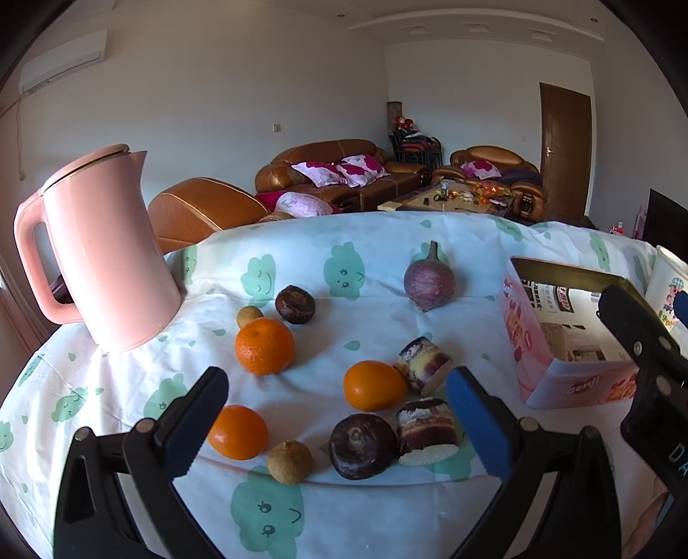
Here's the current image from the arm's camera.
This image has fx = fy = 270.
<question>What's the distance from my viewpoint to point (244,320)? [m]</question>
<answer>0.231</answer>
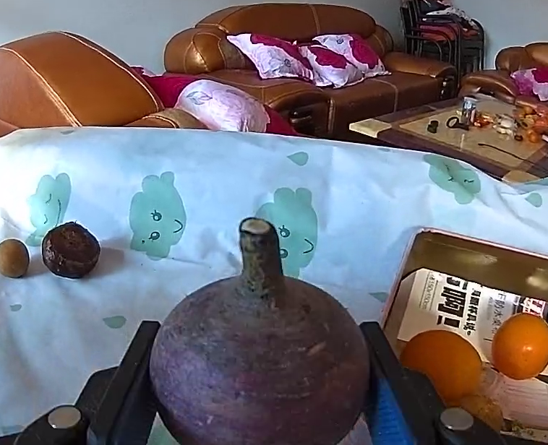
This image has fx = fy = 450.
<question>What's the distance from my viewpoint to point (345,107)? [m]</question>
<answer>2.346</answer>
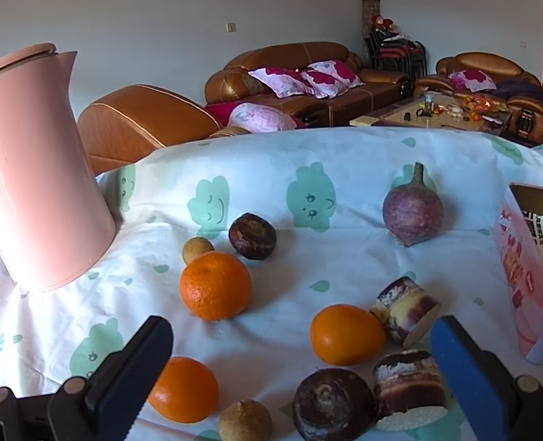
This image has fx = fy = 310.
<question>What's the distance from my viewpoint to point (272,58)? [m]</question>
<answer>2.543</answer>
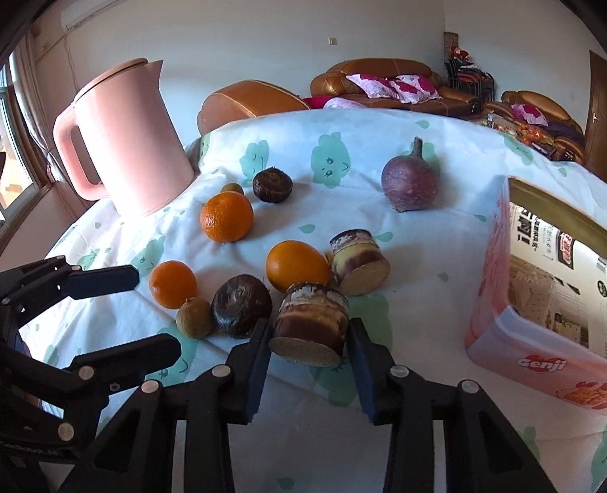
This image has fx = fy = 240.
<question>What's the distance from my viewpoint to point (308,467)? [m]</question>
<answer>0.079</answer>
